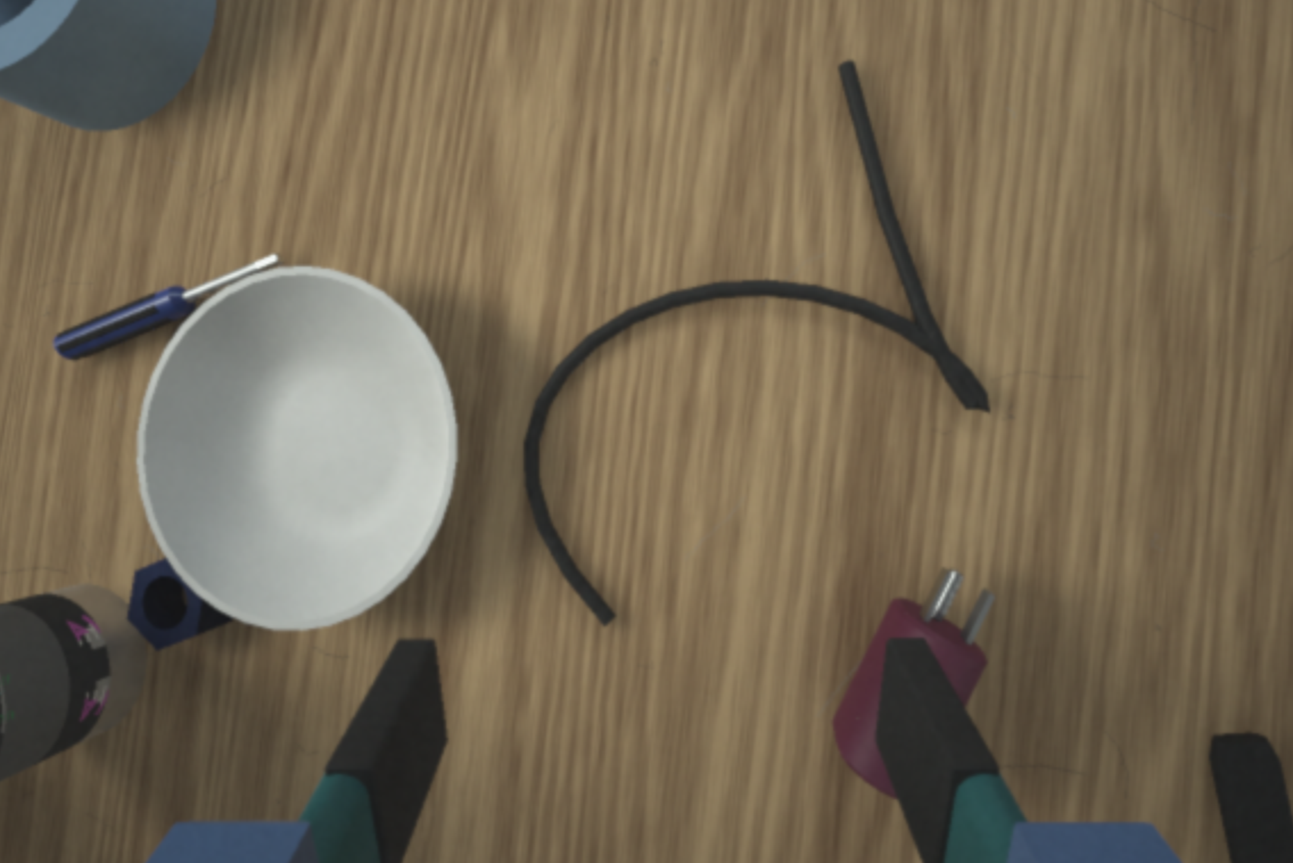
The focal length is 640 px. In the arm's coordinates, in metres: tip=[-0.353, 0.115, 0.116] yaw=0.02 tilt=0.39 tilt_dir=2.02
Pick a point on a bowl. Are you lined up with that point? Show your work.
Bowl: pixel (297, 447)
Where the gripper would land: (707, 572)
Error right in the image ≈ -0.162 m
Error up in the image ≈ 0.043 m
Image right, in the arm's axes = (cos(yaw), sin(yaw)) = (cos(0.02), sin(0.02)) = (1.000, 0.020)
Image up, in the arm's axes = (-sin(yaw), cos(yaw)) = (-0.020, 1.000)
Move = error right × image right + error up × image up = -0.162 × (1.000, 0.020) + 0.043 × (-0.020, 1.000) = (-0.163, 0.040) m
New position = tip + move = (-0.353, 0.115) + (-0.163, 0.040) = (-0.516, 0.155) m
Length of the move = √((-0.163)² + 0.040²) = 0.168 m
Lined up (within 0.02 m)? 0.168 ≥ 0.02, so no
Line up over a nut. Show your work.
Nut: pixel (167, 606)
Where the gripper would land: (707, 572)
Error right in the image ≈ -0.216 m
Error up in the image ≈ -0.020 m
Image right, in the arm's axes = (cos(yaw), sin(yaw)) = (cos(0.02), sin(0.02)) = (1.000, 0.020)
Image up, in the arm's axes = (-sin(yaw), cos(yaw)) = (-0.020, 1.000)
Move = error right × image right + error up × image up = -0.216 × (1.000, 0.020) + (-0.020) × (-0.020, 1.000) = (-0.216, -0.024) m
New position = tip + move = (-0.353, 0.115) + (-0.216, -0.024) = (-0.569, 0.091) m
Length of the move = √((-0.216)² + (-0.024)²) = 0.217 m
Already lined up (within 0.02 m)? 0.217 ≥ 0.02, so no
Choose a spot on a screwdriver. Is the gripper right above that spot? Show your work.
Screwdriver: pixel (146, 313)
Where the gripper would land: (707, 572)
Error right in the image ≈ -0.225 m
Error up in the image ≈ 0.099 m
Image right, in the arm's axes = (cos(yaw), sin(yaw)) = (cos(0.02), sin(0.02)) = (1.000, 0.020)
Image up, in the arm's axes = (-sin(yaw), cos(yaw)) = (-0.020, 1.000)
Move = error right × image right + error up × image up = -0.225 × (1.000, 0.020) + 0.099 × (-0.020, 1.000) = (-0.227, 0.095) m
New position = tip + move = (-0.353, 0.115) + (-0.227, 0.095) = (-0.580, 0.210) m
Length of the move = √((-0.227)² + 0.095²) = 0.246 m
Lined up (within 0.02 m)? 0.246 ≥ 0.02, so no
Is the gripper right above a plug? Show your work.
Plug: pixel (945, 645)
Where the gripper would land: (707, 572)
Error right in the image ≈ 0.070 m
Error up in the image ≈ -0.008 m
Image right, in the arm's axes = (cos(yaw), sin(yaw)) = (cos(0.02), sin(0.02)) = (1.000, 0.020)
Image up, in the arm's axes = (-sin(yaw), cos(yaw)) = (-0.020, 1.000)
Move = error right × image right + error up × image up = 0.070 × (1.000, 0.020) + (-0.008) × (-0.020, 1.000) = (0.070, -0.007) m
New position = tip + move = (-0.353, 0.115) + (0.070, -0.007) = (-0.283, 0.108) m
Length of the move = √(0.070² + (-0.007)²) = 0.070 m
Lined up (within 0.02 m)? 0.070 ≥ 0.02, so no
